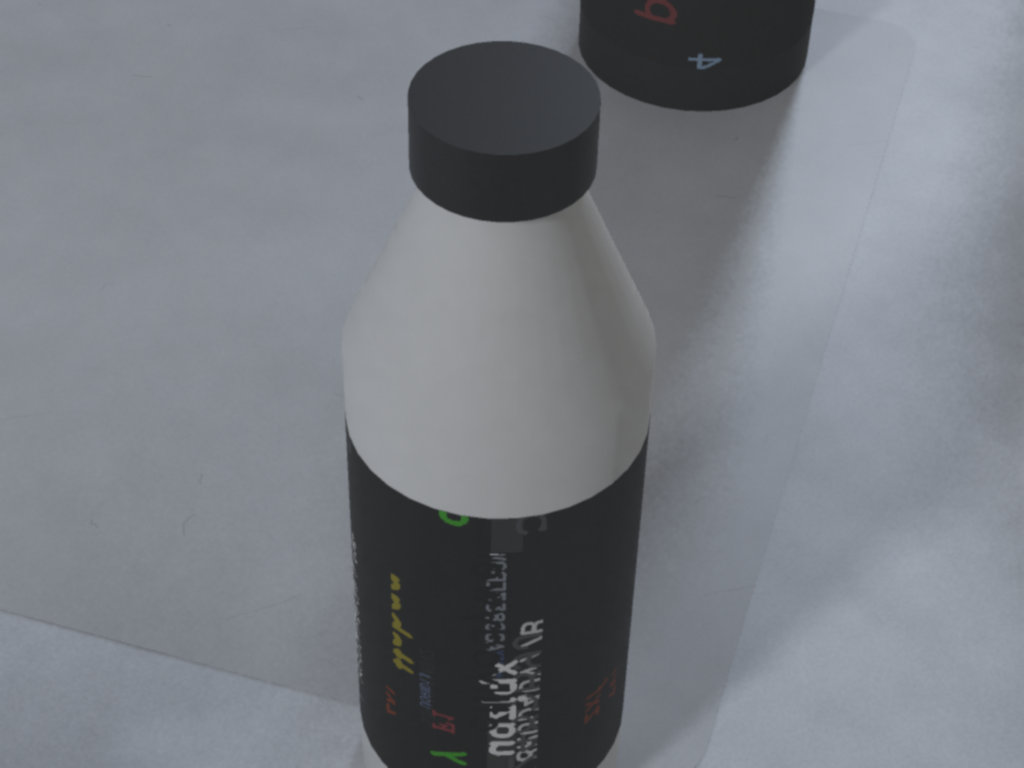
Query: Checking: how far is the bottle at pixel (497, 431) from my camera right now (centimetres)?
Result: 33.1
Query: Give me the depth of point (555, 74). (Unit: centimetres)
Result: 32.1
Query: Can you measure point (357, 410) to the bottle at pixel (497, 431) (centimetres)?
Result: 2.8
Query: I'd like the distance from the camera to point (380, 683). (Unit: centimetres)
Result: 39.1
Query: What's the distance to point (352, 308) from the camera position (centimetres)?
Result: 35.1
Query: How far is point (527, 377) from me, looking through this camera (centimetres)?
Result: 32.8
